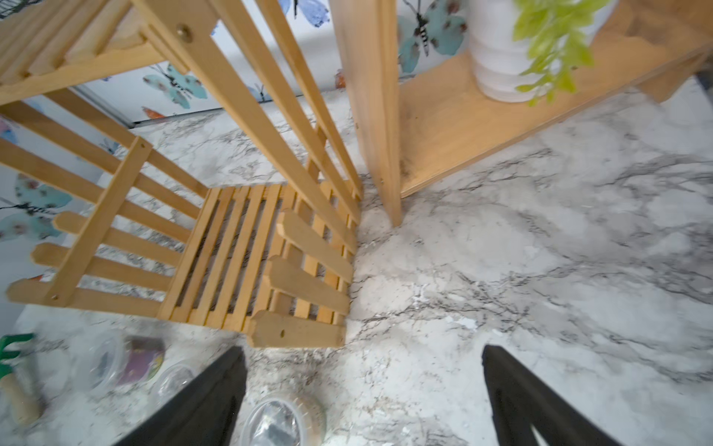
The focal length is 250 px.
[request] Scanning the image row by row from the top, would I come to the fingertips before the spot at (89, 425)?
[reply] Yes.
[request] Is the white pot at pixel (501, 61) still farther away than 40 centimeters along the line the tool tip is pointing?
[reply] No.
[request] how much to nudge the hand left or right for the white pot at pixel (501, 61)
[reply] 13.5 centimeters to the right to line up with the white pot at pixel (501, 61).
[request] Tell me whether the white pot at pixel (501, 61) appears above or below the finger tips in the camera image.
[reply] The white pot at pixel (501, 61) appears above the finger tips in the camera image.
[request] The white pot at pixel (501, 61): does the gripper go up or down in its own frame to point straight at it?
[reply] For pointing at the white pot at pixel (501, 61), the required vertical shift in gripper coordinates is up.
